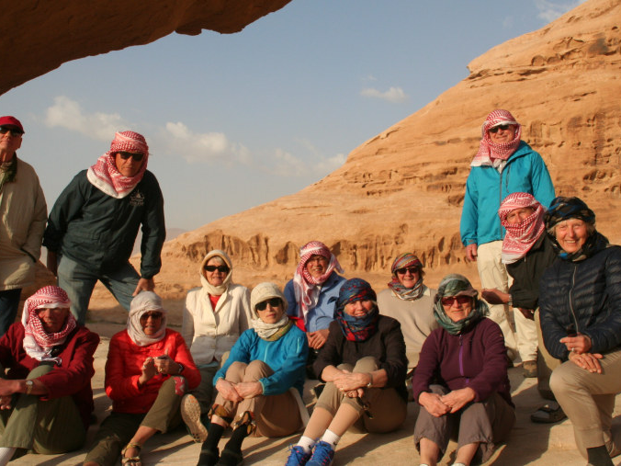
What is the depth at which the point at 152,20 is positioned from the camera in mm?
8137

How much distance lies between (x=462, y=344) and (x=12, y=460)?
253cm

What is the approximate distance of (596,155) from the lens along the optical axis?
15144 mm

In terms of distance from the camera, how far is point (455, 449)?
3.26 meters

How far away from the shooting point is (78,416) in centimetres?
346

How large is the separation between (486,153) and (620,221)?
10756mm

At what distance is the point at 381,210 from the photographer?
47.7 feet

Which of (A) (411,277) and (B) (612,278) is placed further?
(A) (411,277)

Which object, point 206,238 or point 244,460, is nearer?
point 244,460

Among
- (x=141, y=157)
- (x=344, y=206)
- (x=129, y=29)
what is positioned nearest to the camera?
(x=141, y=157)

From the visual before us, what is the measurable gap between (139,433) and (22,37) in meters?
6.19

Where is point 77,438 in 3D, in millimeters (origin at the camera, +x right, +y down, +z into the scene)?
(-1322, 1169, 3443)

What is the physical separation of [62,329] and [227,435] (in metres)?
1.15

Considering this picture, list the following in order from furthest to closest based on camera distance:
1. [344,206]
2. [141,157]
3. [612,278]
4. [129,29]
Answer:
[344,206] → [129,29] → [141,157] → [612,278]

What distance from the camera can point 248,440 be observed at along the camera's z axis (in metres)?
3.57

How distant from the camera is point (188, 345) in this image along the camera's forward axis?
442 centimetres

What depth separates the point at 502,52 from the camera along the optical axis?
721 inches

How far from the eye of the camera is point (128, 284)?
435 centimetres

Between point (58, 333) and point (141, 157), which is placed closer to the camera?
point (58, 333)

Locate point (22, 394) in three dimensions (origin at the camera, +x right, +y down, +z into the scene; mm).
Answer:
(-1537, 863, 3230)

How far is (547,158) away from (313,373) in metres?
12.7

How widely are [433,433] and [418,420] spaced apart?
117 millimetres

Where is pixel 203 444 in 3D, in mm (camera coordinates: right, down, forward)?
(-560, 1106, 3188)
